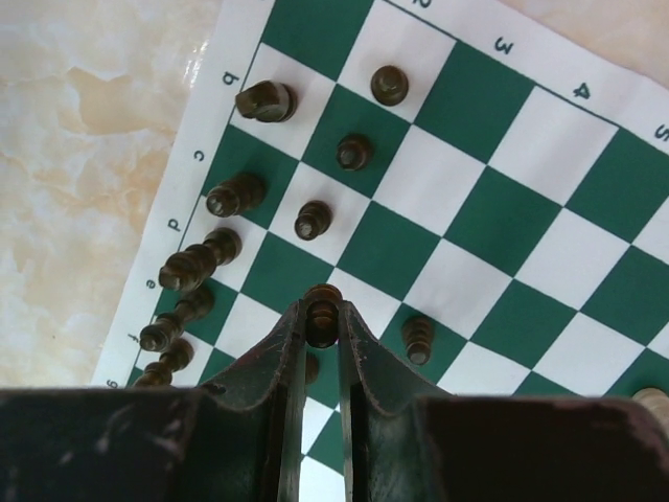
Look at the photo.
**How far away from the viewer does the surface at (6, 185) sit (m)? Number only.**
0.211

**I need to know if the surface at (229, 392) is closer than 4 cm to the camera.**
No.

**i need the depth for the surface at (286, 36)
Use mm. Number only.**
172

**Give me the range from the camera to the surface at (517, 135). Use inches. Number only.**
6.7

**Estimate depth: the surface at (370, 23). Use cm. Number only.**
16.7

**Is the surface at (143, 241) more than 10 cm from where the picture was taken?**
Yes.

